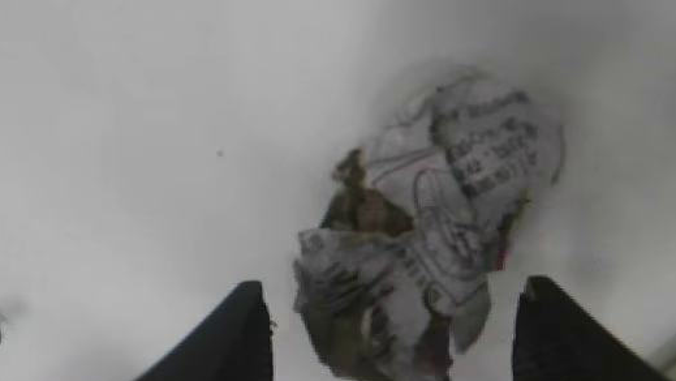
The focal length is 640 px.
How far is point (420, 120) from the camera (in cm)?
11.0
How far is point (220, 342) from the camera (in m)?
0.09
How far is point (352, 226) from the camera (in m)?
0.12
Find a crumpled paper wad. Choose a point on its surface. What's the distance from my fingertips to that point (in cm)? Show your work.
Where the fingertips would meet: at (389, 297), depth ~ 12.1 cm
Crumpled paper wad: at (420, 247), depth ~ 11.0 cm
Forward = object depth - fingertip depth = 11.0 - 12.1 = -1.1 cm
Right of the fingertips ~ 0.5 cm
Down from the fingertips ~ -1.1 cm
Distance = sqrt(forward**2 + right**2 + down**2) = sqrt((-1.1)**2 + 0.5**2 + (-1.1)**2) = 1.6 cm
